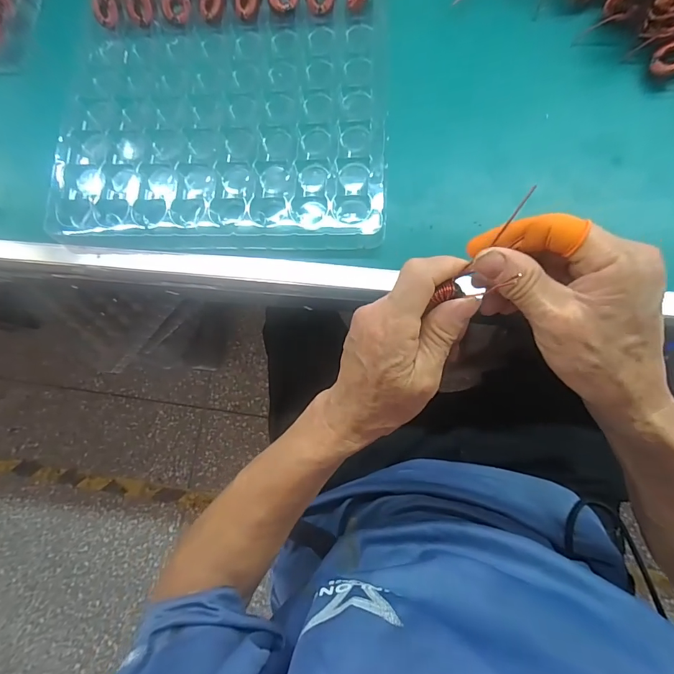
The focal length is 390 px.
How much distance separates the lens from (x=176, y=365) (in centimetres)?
85.9

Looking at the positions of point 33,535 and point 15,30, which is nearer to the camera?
point 15,30

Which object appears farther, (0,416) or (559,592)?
(0,416)

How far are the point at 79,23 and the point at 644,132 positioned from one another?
20.32 inches

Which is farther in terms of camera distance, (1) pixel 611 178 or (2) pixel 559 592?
(1) pixel 611 178

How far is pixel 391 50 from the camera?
0.332m

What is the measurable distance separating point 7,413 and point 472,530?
4.210 ft

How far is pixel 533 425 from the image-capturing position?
1.392ft

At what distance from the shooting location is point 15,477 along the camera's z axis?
1028 mm

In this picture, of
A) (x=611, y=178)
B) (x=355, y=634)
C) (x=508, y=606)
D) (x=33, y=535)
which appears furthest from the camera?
(x=33, y=535)

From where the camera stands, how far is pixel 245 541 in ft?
0.927

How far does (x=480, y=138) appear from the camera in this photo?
329mm

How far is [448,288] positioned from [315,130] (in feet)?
0.667

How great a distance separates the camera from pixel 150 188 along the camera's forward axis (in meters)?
0.336

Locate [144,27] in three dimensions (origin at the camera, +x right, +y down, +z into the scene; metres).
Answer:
(-0.183, -0.293, 0.359)

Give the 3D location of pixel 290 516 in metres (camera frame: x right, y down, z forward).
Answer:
(-0.035, 0.133, 0.292)

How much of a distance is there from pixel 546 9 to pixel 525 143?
124 millimetres

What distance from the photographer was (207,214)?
0.320 m

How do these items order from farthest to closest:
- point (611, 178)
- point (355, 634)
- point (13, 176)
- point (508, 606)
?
point (13, 176) > point (611, 178) > point (508, 606) > point (355, 634)

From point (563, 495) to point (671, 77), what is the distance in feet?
1.231

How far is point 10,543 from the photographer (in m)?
0.994

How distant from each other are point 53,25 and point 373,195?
0.364 meters

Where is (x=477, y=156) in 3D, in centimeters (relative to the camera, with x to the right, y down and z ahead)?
(11.7, -15.0, 32.6)
